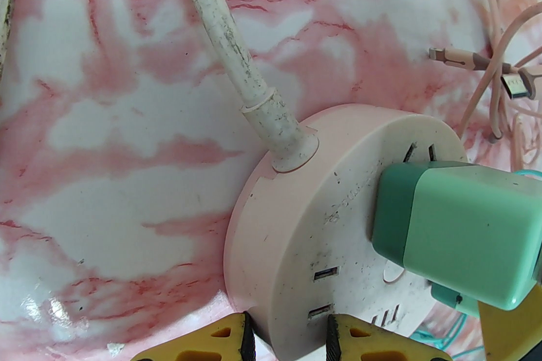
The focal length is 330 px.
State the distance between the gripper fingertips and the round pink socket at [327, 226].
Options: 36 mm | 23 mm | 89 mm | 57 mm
36 mm
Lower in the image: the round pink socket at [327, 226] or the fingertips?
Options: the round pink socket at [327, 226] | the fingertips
the fingertips
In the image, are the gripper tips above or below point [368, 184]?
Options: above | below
below
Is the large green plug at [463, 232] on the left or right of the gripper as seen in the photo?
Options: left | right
right
